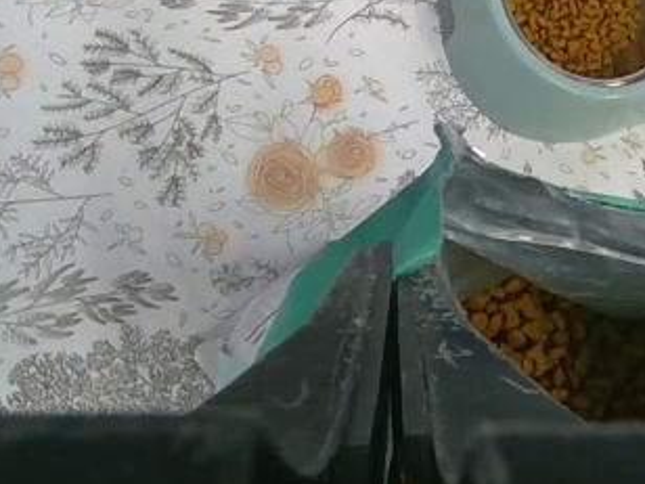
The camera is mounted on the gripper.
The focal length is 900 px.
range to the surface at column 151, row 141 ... 496 mm
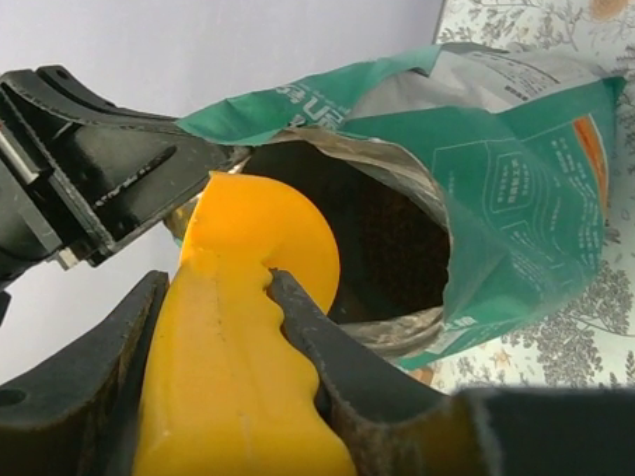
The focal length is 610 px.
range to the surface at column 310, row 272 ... 170 mm
